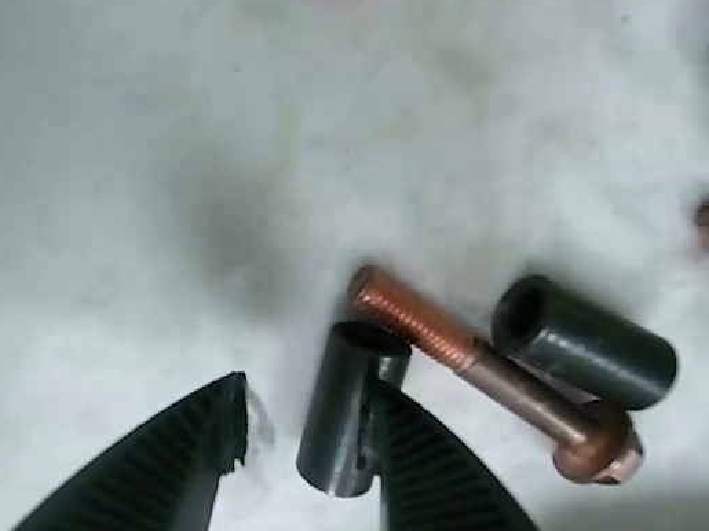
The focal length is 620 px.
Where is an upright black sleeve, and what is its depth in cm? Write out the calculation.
Pixel: (350, 407)
Endpoints: (327, 492), (374, 325)
Span in the image = √((374 - 327)² + (492 - 325)²) = 173 px
Real span ≈ 3.8 cm
Depth = focal length · real span / span in the image = 620 · 3.8 / 173 = 13.6 cm
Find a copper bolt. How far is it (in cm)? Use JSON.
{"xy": [489, 376], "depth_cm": 13.4}
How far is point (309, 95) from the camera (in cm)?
11.6
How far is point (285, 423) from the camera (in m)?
0.145
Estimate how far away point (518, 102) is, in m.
0.117
